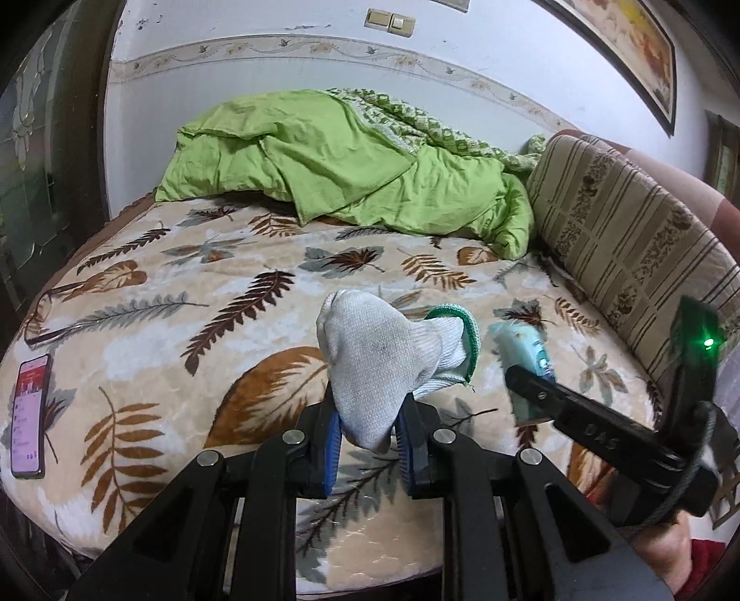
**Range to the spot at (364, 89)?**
72.2 cm

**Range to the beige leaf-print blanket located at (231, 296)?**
36.3 cm

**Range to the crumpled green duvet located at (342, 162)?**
59.8 cm

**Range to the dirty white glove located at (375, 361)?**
9.6 cm

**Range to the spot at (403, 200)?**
68.9 cm

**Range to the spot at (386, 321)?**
10.5 cm

